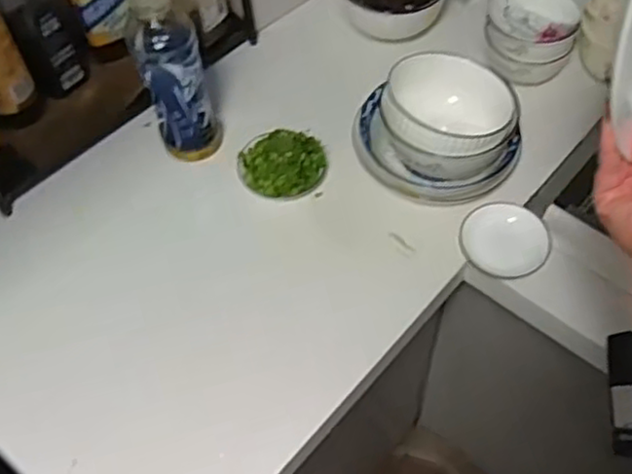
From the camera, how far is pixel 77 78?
2.938 ft

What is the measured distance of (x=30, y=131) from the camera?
0.87m

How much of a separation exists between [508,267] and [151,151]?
443 millimetres

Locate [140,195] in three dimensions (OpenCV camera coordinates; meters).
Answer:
(-0.202, -0.046, 0.839)

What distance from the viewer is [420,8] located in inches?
36.51

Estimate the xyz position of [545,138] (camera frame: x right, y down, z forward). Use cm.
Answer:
(31.4, -13.2, 92.2)

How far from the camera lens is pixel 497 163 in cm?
77.1

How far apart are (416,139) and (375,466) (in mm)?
799

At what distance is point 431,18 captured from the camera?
0.92 metres

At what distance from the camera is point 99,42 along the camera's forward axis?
91.2cm

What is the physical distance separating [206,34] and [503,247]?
1.534 feet

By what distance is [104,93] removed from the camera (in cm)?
90.3

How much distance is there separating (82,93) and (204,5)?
188mm

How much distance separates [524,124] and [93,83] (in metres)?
0.56

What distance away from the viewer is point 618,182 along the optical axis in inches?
18.99

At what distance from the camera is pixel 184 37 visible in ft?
2.43

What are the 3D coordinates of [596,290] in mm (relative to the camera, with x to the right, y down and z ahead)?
(307, 59, 722)

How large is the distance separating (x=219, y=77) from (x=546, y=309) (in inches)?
21.52
